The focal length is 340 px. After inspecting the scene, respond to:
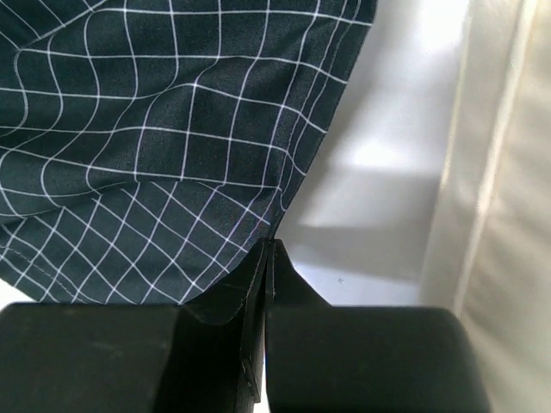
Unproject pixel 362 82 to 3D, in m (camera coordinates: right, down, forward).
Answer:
(0.032, -0.049, 0.135)

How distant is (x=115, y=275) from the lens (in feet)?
0.61

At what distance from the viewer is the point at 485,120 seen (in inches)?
5.28

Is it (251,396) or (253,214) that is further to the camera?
(253,214)

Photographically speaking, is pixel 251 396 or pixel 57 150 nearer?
pixel 251 396

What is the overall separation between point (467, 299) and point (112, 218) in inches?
7.25

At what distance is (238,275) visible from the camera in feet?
0.33

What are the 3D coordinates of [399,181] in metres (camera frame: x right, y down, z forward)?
(0.049, -0.010, 0.142)

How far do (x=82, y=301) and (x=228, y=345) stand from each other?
0.19 meters

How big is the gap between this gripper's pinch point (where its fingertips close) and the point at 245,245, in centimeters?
2.0

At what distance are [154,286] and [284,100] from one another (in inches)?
4.67

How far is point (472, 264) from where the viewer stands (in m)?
0.15

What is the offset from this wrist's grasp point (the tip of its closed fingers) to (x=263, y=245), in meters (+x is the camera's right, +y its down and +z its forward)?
(-0.002, -0.003, -0.016)

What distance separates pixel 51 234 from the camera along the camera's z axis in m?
0.19

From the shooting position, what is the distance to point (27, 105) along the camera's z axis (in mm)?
175

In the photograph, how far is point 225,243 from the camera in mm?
168

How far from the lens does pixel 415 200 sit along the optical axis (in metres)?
0.14

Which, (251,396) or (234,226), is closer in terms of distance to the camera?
(251,396)

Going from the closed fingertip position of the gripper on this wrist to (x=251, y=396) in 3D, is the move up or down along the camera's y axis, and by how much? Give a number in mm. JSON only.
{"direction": "down", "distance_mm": 22}

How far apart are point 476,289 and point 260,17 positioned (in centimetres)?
15.5

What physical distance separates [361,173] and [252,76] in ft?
0.21

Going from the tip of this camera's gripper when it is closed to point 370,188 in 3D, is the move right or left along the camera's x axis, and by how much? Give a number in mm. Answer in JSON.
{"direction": "right", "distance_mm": 43}

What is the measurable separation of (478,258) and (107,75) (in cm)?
19.5

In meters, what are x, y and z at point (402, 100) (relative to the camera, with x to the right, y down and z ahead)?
(0.047, -0.041, 0.134)

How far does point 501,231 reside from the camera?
0.479 ft
